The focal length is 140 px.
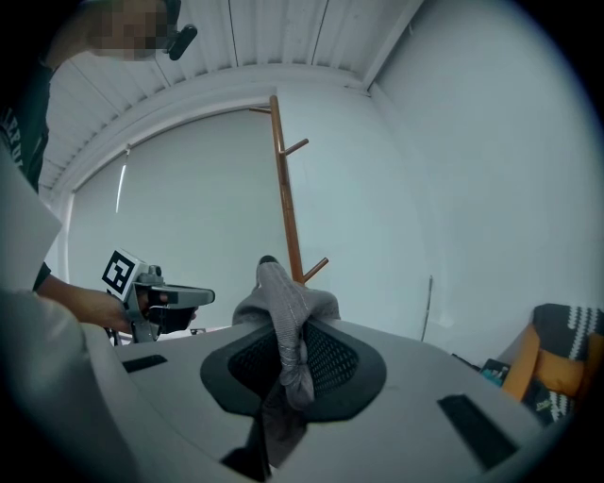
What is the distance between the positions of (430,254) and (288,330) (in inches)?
47.48

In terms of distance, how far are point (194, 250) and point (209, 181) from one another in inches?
20.56

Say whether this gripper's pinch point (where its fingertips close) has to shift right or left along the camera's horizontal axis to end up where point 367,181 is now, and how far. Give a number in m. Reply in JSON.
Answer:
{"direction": "right", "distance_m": 0.424}

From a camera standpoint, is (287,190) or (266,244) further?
(266,244)

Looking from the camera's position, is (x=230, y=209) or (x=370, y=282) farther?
(x=230, y=209)

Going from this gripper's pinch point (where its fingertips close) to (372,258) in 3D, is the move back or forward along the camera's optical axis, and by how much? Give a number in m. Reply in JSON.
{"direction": "forward", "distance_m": 0.697}

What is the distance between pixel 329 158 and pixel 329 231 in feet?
1.533

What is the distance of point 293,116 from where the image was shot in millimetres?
794

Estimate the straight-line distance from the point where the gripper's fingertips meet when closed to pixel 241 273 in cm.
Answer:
92.4

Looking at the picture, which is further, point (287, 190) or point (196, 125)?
point (196, 125)

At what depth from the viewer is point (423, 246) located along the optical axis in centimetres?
85.3

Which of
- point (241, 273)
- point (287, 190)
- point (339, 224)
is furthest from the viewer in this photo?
point (241, 273)

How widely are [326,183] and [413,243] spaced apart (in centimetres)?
73.1

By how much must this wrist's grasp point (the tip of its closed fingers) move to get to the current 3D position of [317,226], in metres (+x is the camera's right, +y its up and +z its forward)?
(0.091, 0.137, 0.670)

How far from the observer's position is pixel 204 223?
0.901m

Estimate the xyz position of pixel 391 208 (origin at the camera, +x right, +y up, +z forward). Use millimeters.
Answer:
(583, 218, 835)

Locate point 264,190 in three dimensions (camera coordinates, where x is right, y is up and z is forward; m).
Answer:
(-0.267, 0.371, 0.962)

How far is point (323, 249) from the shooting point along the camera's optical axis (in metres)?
0.774

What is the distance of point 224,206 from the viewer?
923 mm

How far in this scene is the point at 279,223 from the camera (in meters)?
0.972

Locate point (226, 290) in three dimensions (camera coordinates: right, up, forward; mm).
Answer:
(-530, -334, 896)

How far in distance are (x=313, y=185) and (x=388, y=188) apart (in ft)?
1.695

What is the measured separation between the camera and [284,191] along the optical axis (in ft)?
1.249

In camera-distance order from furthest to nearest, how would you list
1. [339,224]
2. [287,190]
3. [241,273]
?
1. [241,273]
2. [339,224]
3. [287,190]

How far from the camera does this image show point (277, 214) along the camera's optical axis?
971 mm

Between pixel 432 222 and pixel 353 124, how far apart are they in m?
0.907

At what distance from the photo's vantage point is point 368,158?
83.8 centimetres
